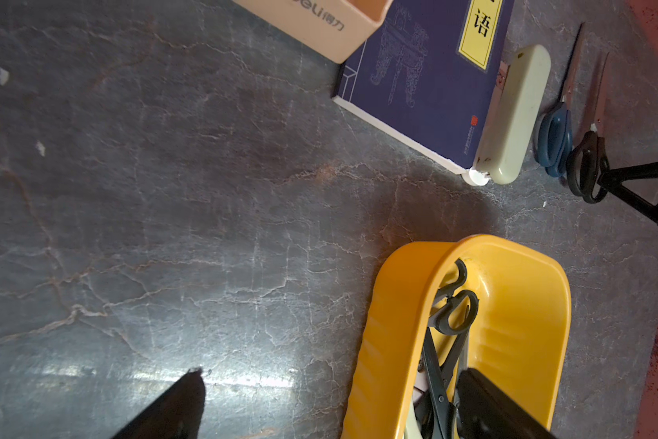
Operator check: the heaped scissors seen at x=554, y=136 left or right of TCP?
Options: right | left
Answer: right
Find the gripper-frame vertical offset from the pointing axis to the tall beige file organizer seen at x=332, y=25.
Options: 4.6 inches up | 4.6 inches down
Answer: 4.6 inches up
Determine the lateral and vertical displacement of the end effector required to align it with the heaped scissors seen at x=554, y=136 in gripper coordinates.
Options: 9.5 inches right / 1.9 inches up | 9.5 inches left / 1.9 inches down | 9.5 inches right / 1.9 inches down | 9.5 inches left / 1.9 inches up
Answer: 9.5 inches right / 1.9 inches up
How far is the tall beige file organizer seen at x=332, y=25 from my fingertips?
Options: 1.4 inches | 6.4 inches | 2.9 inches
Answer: 6.4 inches
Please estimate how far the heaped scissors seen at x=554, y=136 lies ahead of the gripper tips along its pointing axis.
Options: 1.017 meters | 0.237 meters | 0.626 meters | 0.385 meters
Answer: 0.237 meters
